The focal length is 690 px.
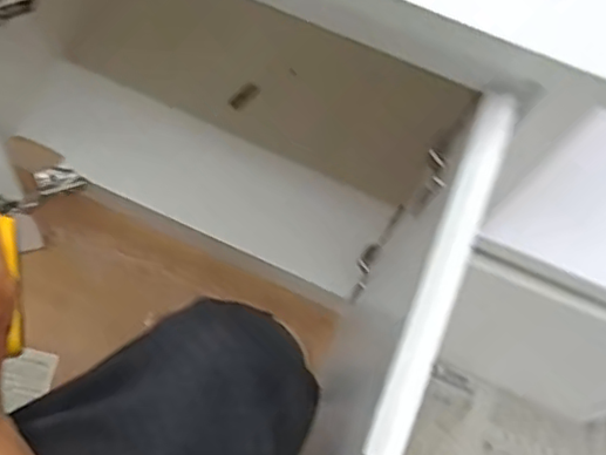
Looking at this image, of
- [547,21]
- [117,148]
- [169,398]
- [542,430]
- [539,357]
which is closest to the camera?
[169,398]

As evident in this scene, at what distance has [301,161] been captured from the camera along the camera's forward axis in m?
1.005

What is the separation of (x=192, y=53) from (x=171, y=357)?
25.48 inches

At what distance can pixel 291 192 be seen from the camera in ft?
3.329

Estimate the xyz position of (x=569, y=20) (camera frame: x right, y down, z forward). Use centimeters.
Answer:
(15.0, -11.7, 44.7)

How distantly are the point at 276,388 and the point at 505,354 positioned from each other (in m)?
0.494

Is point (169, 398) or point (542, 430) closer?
point (169, 398)

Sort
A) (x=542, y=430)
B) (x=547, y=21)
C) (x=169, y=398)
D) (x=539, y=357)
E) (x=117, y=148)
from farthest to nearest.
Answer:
(x=117, y=148) → (x=542, y=430) → (x=539, y=357) → (x=547, y=21) → (x=169, y=398)

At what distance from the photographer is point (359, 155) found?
988 mm

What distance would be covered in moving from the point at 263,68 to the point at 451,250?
0.589 meters

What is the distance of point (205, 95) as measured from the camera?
0.985 meters

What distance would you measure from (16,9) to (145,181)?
1.335ft

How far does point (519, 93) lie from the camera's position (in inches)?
19.19

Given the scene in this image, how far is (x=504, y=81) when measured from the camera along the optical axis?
1.598ft

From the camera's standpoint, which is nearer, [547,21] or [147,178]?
[547,21]

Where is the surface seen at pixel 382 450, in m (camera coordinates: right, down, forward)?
(0.044, 0.125, 0.389)

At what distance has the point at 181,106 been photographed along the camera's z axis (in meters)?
0.995

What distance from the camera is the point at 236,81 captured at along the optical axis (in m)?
0.971

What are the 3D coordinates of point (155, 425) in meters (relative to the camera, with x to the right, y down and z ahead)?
(-0.083, 0.111, 0.376)

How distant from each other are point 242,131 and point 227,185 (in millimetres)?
83

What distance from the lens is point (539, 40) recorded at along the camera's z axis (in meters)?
0.445

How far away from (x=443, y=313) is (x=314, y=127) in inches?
23.67

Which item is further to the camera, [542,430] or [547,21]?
[542,430]
